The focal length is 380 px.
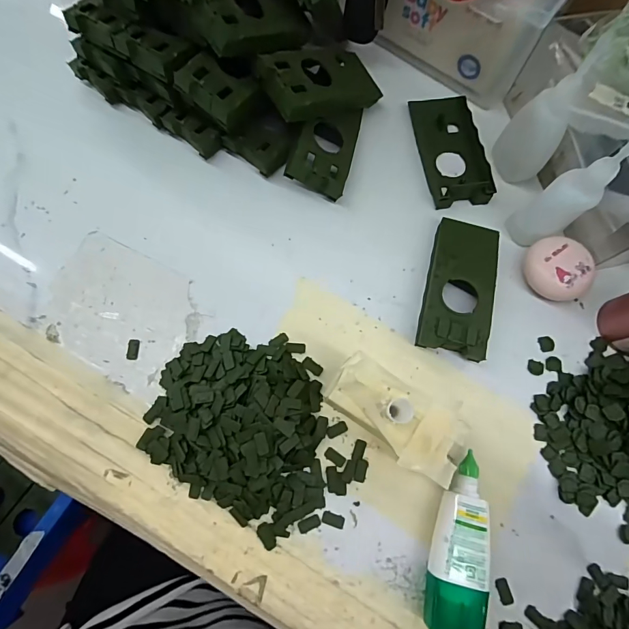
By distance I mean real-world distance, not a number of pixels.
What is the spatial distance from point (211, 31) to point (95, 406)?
0.256 m

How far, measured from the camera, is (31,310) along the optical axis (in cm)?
27.7

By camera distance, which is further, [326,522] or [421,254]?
[421,254]

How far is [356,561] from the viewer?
0.786 ft

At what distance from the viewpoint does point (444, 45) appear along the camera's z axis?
1.068ft

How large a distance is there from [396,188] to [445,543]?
0.253 meters

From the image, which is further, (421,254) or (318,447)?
(421,254)

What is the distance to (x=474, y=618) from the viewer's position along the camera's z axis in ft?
0.702

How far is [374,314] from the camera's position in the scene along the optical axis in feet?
0.935

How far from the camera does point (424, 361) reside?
27.6 centimetres

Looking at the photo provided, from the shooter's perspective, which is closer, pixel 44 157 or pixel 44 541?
pixel 44 157

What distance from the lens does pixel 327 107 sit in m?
0.285

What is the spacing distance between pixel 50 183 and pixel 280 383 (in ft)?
0.806

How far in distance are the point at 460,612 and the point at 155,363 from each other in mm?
240

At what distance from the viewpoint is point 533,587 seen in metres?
0.239

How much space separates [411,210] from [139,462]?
269mm

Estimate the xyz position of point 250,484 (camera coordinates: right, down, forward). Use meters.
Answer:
(-0.040, 0.106, 0.239)

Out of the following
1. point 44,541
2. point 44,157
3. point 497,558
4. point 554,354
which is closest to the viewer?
point 497,558

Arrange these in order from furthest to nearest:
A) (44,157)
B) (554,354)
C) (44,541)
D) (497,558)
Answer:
(44,541) > (44,157) > (554,354) > (497,558)

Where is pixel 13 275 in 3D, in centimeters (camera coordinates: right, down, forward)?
(-22.2, -2.9, 28.4)

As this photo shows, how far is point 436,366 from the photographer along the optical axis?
0.902 feet

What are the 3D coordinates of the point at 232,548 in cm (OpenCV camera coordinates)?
(-5.1, 14.6, 23.9)

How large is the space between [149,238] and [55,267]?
71 millimetres
